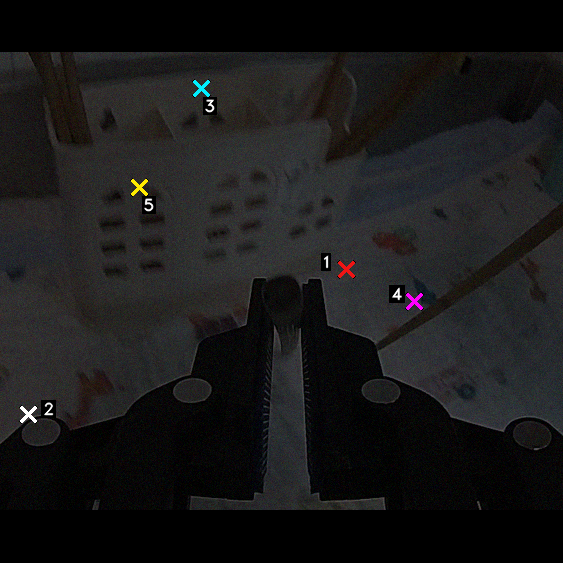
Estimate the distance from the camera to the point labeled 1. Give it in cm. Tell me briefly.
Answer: 38.8 cm.
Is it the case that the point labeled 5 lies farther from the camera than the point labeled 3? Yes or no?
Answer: no
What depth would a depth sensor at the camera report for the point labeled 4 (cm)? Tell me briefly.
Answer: 37.4 cm or so.
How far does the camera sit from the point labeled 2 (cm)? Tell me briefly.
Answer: The camera is 25.6 cm from the point labeled 2.
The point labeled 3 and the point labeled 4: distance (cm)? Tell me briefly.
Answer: It's about 22.4 cm.
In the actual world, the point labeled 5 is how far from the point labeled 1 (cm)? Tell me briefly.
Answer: I'd say 19.8 cm.
